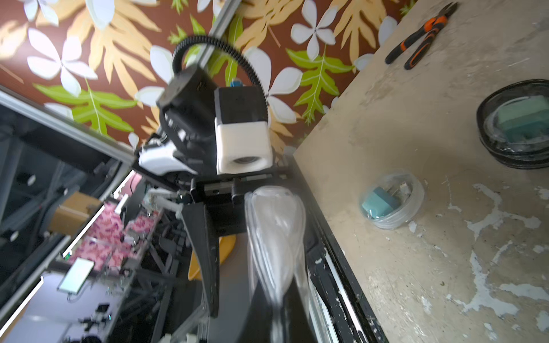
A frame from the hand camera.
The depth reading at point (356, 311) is 32.1 cm.
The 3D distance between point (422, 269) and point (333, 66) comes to 59.8 cm.
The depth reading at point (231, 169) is 13.0 cm.
